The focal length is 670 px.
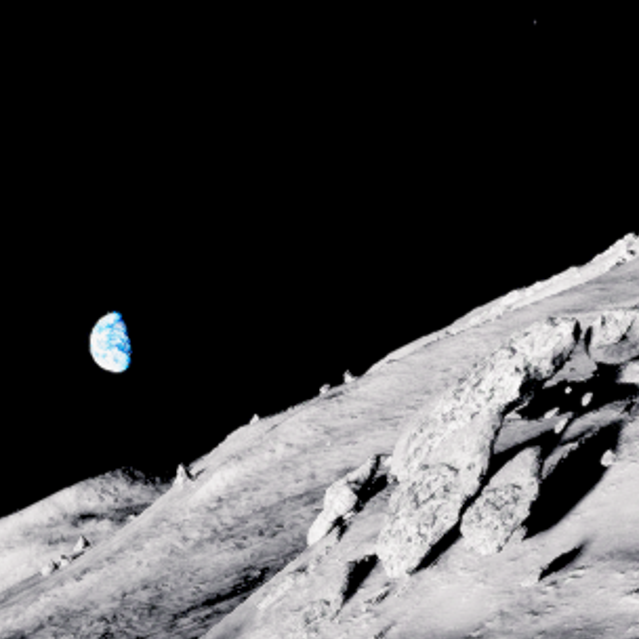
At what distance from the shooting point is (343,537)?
319 inches

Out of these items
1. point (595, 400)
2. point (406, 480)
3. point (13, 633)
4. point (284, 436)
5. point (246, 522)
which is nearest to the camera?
point (406, 480)

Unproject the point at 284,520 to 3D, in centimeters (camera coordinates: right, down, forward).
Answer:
(-223, 1436, 4643)

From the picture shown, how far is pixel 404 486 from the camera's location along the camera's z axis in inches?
249

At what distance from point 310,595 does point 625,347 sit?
414cm

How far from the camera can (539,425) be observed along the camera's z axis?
112ft

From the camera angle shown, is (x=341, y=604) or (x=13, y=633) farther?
(x=13, y=633)

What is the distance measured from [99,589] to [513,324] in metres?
50.8

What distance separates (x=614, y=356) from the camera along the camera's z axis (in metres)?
6.70

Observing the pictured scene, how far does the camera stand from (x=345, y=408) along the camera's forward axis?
78.5 m

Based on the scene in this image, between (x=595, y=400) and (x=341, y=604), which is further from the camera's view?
(x=595, y=400)

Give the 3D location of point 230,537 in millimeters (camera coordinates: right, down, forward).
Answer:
(-6649, 17116, 51421)

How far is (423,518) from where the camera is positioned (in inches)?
221

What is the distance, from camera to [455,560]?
17.3 ft

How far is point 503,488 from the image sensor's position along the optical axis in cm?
471

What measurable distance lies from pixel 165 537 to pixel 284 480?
51.4 ft

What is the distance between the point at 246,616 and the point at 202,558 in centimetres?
4283

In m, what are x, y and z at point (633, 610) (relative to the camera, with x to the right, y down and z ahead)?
(1.61, 1.50, 3.19)

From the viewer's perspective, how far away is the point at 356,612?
5.50 m

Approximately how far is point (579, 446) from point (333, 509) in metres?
3.66

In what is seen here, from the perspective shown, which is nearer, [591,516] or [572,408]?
[591,516]

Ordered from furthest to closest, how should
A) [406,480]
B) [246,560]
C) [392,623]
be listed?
[246,560], [406,480], [392,623]

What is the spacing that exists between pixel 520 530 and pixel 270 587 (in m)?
4.61
